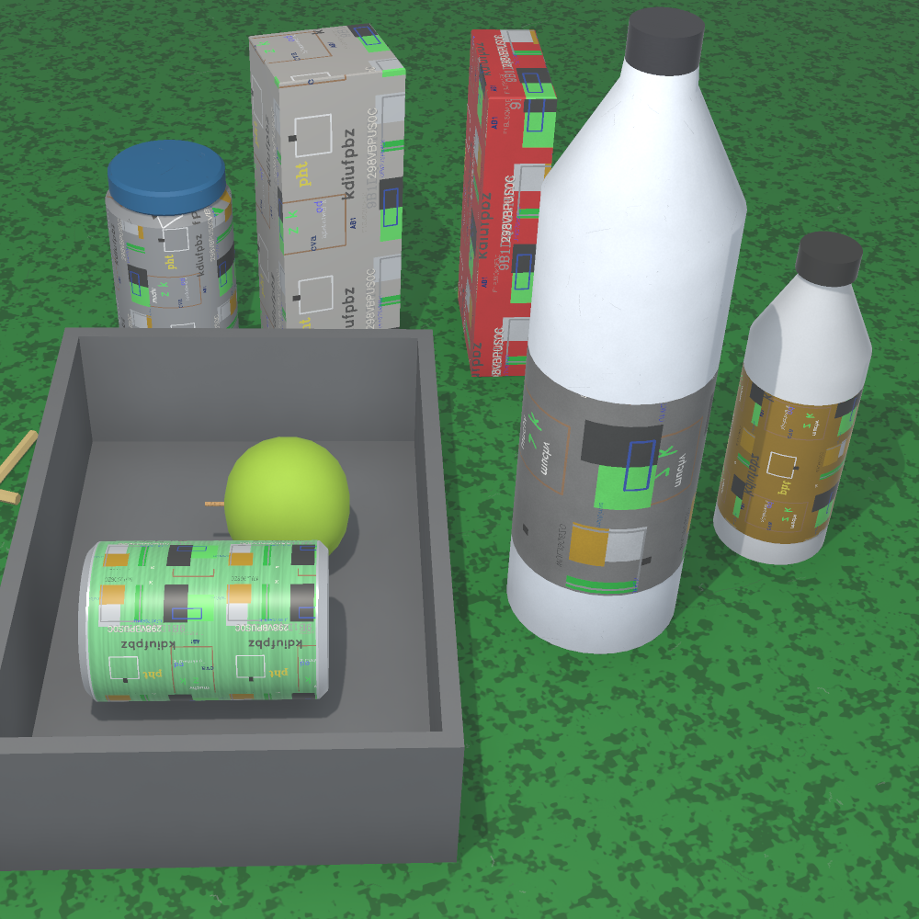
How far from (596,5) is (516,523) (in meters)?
0.79

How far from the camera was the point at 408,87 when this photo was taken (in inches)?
49.86

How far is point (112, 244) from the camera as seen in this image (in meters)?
0.89

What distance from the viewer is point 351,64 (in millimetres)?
833

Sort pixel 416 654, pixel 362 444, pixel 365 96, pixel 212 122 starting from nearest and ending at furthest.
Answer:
1. pixel 416 654
2. pixel 365 96
3. pixel 362 444
4. pixel 212 122

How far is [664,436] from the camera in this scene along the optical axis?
69.5 centimetres

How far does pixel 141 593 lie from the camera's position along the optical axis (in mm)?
691

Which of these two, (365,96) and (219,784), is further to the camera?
(365,96)

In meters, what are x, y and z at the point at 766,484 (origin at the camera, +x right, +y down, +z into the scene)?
(0.159, 0.013, 0.804)

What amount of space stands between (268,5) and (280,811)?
0.92 m

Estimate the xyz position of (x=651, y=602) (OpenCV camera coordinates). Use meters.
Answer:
(0.094, 0.070, 0.765)

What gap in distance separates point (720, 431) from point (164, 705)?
37.5 centimetres

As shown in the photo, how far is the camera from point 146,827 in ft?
2.13

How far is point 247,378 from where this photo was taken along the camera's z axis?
864mm

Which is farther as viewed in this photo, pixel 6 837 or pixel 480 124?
pixel 480 124

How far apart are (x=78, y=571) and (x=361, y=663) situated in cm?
16.0

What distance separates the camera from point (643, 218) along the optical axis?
62.9cm

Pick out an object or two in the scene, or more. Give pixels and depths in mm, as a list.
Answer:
- bottle (623, 350): 662 mm
- box (503, 195): 878 mm
